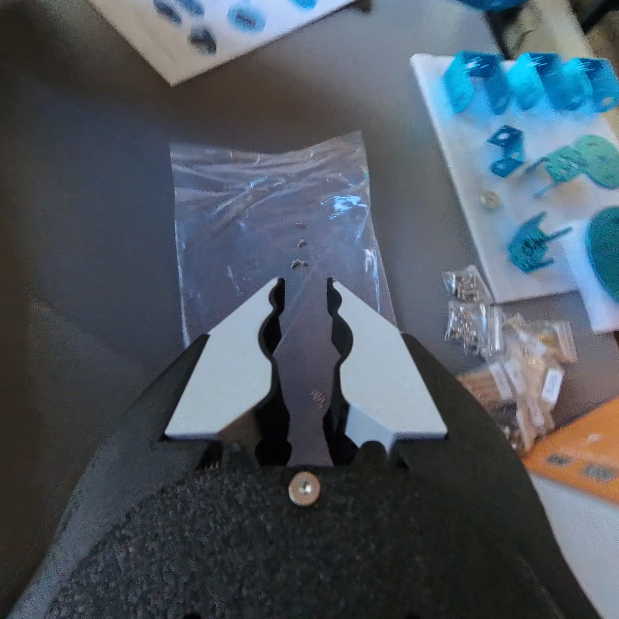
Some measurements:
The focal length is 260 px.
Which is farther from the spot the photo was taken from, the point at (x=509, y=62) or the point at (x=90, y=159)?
the point at (x=509, y=62)

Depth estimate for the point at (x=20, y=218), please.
~19.5 cm

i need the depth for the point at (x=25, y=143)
~20.8 cm

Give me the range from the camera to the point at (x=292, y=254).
~23.0 cm

